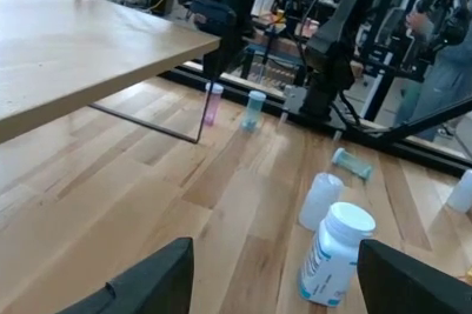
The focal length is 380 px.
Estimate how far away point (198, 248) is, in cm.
35.6
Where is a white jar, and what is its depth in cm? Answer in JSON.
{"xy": [346, 225], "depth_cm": 30.0}
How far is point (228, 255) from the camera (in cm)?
35.9
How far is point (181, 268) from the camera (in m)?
0.090
